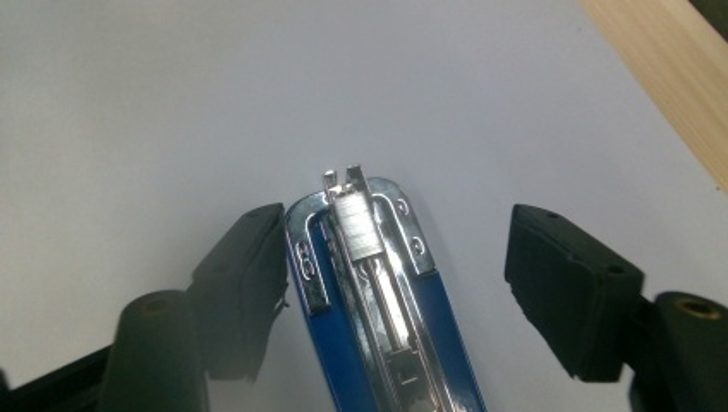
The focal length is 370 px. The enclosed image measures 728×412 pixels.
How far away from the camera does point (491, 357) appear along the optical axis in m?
0.151

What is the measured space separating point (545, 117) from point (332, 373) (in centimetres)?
16.1

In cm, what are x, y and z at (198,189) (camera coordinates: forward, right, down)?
(17.2, -7.6, -0.7)

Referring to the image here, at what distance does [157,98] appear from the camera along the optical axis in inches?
7.45

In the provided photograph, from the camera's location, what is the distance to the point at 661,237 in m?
0.171

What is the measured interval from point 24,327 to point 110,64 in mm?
132

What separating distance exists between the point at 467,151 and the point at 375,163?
0.152 ft

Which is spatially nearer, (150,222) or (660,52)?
(150,222)

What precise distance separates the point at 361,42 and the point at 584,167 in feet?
0.438

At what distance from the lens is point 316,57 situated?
0.661ft

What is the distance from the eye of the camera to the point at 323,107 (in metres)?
0.190

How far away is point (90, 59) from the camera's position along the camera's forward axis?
0.197 m

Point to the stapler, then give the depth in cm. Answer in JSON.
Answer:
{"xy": [376, 327], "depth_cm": 12.5}

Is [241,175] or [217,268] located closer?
[217,268]

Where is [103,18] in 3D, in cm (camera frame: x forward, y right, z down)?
(20.7, -14.5, -10.5)

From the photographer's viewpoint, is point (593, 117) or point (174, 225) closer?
point (174, 225)

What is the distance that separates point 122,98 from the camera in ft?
0.619

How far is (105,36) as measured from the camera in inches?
7.97
